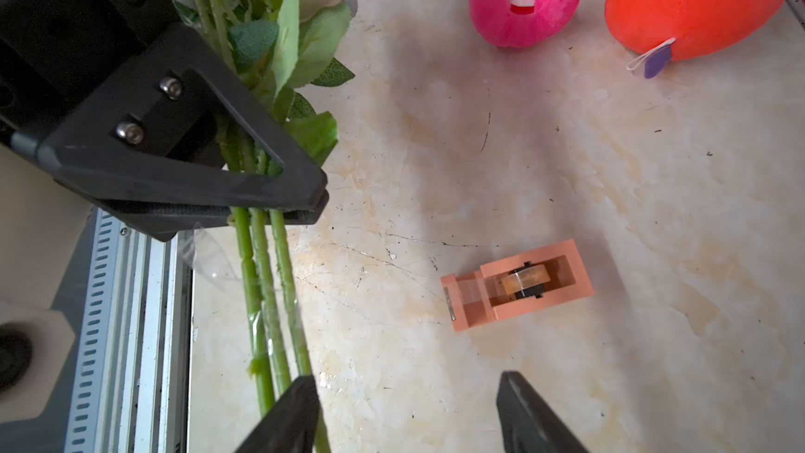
fingertips to the orange-tan tape dispenser at (516, 284) under 0.41 meters?
Yes
